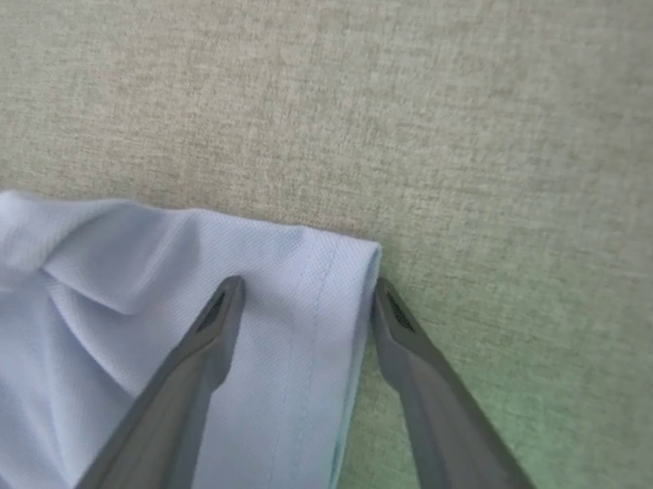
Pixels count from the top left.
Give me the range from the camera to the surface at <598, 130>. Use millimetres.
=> 82
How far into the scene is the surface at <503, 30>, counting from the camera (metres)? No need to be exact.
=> 0.09
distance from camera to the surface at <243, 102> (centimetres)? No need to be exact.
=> 10
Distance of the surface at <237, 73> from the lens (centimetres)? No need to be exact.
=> 10
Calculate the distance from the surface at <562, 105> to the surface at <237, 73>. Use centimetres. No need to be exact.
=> 9
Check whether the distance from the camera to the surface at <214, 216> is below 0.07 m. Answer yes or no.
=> No.
